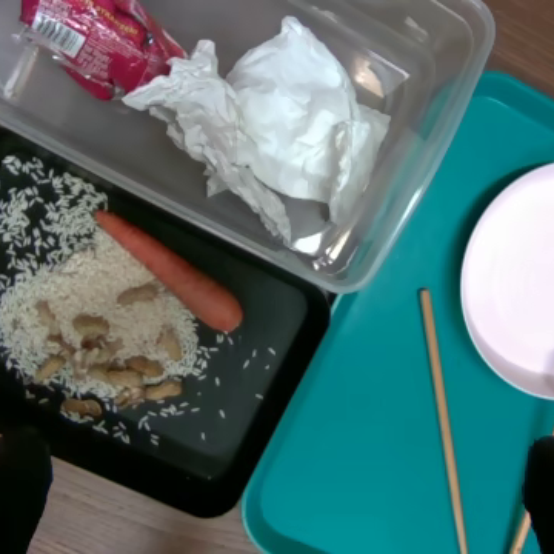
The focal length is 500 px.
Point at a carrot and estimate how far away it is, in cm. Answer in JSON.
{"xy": [173, 274], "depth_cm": 35.5}
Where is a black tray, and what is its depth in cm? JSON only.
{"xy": [273, 416], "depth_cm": 38.0}
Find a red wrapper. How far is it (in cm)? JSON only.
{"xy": [88, 28], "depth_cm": 33.3}
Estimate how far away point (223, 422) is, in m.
0.39
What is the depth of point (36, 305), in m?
0.36
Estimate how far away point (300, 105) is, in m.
0.35
